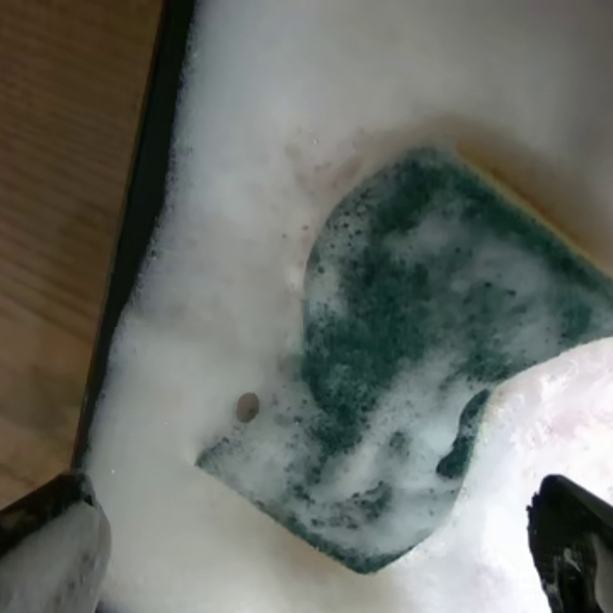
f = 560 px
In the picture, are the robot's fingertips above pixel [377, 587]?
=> Yes.
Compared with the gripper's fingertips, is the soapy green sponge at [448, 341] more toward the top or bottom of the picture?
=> The soapy green sponge at [448, 341] is closer to the top edge than the gripper's fingertips.
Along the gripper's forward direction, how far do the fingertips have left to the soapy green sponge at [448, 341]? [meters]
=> About 0.068m along the axis.
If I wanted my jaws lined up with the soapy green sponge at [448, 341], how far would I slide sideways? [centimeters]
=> 3.9cm right, roughly.
